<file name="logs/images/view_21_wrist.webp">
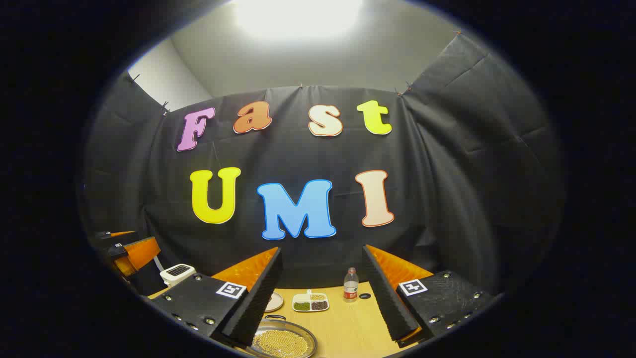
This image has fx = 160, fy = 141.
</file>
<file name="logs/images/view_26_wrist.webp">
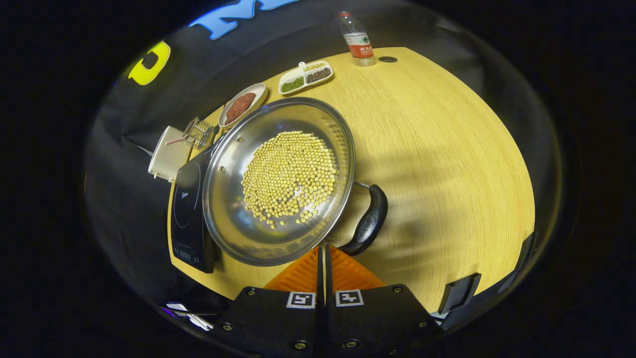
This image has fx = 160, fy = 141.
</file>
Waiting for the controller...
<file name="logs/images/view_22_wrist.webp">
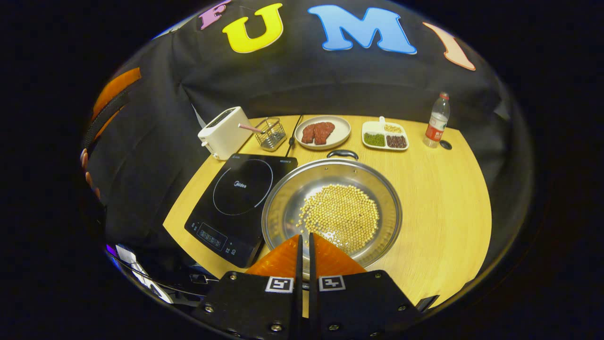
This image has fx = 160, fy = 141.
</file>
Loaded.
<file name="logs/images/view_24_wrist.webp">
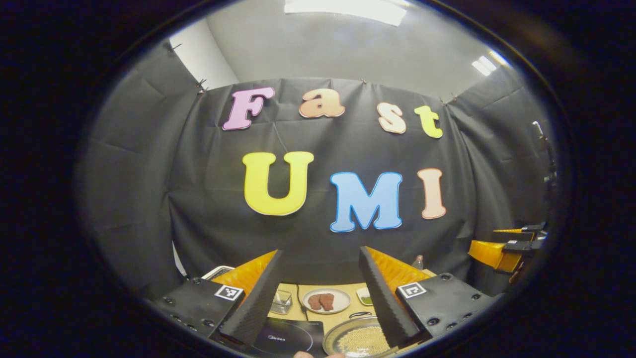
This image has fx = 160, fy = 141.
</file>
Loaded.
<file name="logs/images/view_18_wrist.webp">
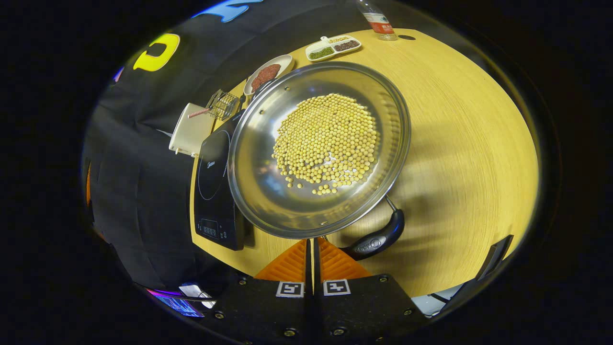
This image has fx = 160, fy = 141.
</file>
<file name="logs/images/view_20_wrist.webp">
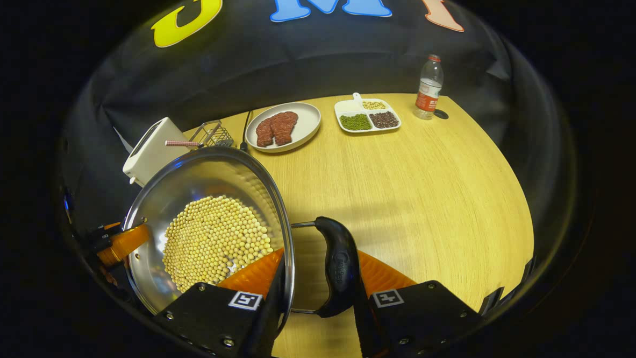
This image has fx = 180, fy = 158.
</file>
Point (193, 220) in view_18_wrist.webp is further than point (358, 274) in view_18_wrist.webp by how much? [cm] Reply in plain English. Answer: Around 45.3cm, I think.
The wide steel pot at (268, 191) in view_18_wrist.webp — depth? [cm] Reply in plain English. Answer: Somewhere near 23.0cm.
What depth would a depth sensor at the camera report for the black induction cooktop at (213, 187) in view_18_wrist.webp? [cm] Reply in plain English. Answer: About 31.7cm.
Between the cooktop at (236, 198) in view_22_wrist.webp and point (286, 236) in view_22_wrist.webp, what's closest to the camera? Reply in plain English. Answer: Point (286, 236) in view_22_wrist.webp is in front.
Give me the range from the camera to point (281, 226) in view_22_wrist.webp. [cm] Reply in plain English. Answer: Close to 30.5cm.
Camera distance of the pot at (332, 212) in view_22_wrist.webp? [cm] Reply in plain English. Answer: I'd say 31.5cm.
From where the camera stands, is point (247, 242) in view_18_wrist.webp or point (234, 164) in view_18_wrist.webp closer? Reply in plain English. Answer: Closer: point (234, 164) in view_18_wrist.webp
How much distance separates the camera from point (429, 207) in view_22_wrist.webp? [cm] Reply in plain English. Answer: 28.0cm or so.
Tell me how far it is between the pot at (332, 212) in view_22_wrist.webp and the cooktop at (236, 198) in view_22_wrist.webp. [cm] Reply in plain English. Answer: That's roughly 24.6cm.
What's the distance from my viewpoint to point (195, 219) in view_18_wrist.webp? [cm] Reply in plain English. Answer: It's about 36.2cm away.
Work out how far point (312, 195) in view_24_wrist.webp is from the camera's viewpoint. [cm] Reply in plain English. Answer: The camera is 71.4cm from point (312, 195) in view_24_wrist.webp.
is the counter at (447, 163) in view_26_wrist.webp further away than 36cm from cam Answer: no
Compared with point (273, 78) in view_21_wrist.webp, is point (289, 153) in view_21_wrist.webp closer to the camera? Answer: yes
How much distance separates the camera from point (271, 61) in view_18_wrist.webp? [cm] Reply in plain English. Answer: The camera is 41.2cm from point (271, 61) in view_18_wrist.webp.
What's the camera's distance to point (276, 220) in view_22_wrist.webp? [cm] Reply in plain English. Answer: 30.5cm or so.
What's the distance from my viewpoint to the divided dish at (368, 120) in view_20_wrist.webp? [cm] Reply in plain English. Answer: It's about 41.7cm away.
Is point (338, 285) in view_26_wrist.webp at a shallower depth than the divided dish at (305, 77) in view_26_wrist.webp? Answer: yes
